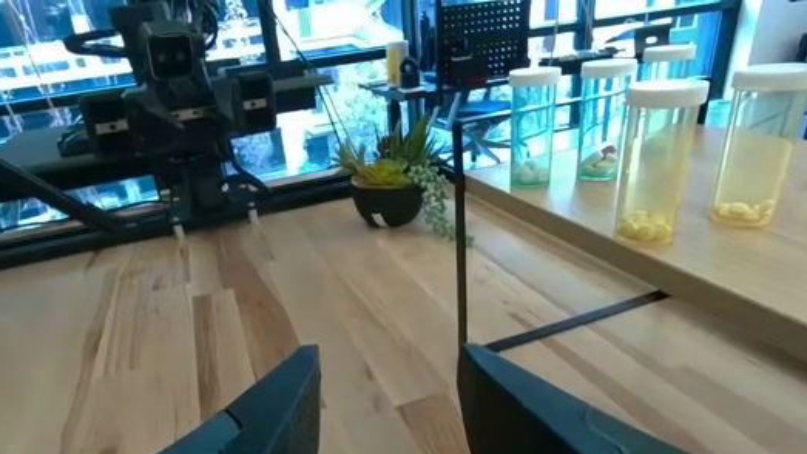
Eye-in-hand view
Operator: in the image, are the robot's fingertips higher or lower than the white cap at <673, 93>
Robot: lower
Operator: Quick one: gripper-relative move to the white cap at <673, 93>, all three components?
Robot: 10.5 centimeters to the right / 5.6 centimeters up / 9.4 centimeters forward
